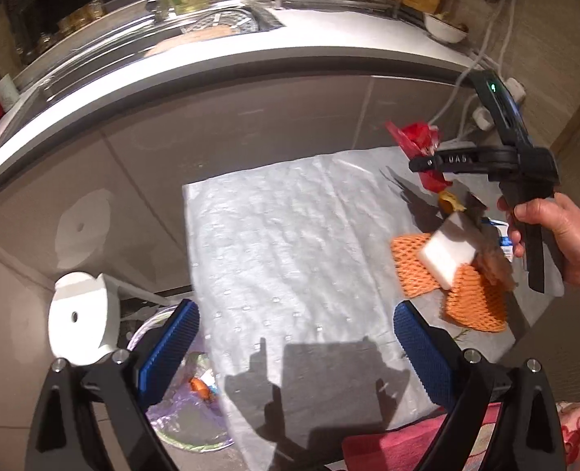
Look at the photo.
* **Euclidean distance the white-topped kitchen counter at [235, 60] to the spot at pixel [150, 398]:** 359 mm
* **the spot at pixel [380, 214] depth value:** 326 mm
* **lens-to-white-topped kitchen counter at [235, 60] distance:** 273 mm
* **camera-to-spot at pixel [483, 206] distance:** 308 mm
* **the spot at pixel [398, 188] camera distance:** 350 mm
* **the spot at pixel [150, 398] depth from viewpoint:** 60 mm
